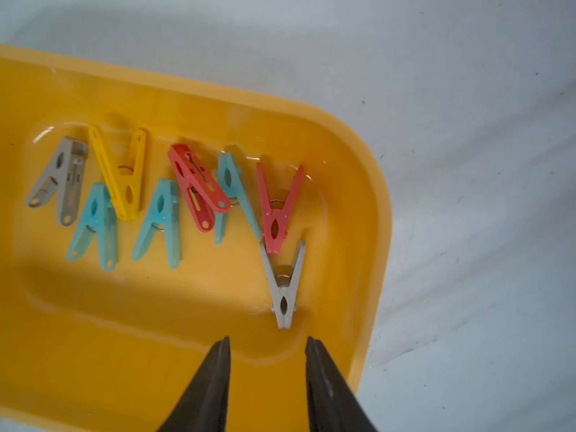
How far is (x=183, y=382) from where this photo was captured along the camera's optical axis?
0.486 ft

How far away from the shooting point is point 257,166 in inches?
6.18

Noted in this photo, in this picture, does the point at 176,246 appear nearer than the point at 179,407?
No

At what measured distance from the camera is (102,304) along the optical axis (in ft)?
0.547

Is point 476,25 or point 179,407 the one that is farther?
point 476,25

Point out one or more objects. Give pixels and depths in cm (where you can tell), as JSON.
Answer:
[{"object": "grey peg", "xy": [282, 292], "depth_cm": 16.1}, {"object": "box", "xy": [368, 232]}]

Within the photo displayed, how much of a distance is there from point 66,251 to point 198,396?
17.0cm

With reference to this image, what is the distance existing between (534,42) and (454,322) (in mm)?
174

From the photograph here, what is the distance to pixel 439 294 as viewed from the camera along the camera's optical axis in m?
0.174

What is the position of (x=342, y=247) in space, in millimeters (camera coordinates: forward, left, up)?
(157, -34, -19)

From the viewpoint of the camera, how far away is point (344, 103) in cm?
16.3

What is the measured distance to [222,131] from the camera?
0.140 metres

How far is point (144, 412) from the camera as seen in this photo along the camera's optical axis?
0.414 feet

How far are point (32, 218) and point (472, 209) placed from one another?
307 mm

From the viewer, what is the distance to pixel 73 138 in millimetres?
156

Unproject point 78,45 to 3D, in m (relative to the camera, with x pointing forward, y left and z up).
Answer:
(0.159, 0.148, 0.112)

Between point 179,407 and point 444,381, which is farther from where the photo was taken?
point 444,381

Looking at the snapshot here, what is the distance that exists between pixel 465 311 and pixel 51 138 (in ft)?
1.018
